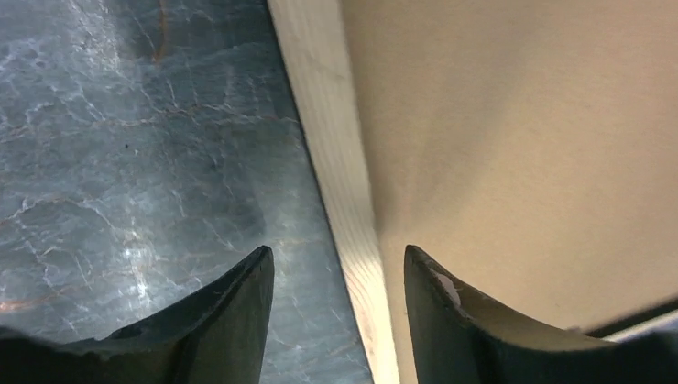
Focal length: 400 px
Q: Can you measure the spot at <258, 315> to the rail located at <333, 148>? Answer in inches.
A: That's roughly 2.2 inches.
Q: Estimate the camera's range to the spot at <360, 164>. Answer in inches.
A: Somewhere near 5.3 inches.
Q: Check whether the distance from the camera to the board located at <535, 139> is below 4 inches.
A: No
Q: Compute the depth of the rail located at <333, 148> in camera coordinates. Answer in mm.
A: It's roughly 129 millimetres from the lens.
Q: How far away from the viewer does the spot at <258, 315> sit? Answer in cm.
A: I'd estimate 11.9 centimetres.
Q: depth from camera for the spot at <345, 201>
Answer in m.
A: Estimated at 0.143 metres.
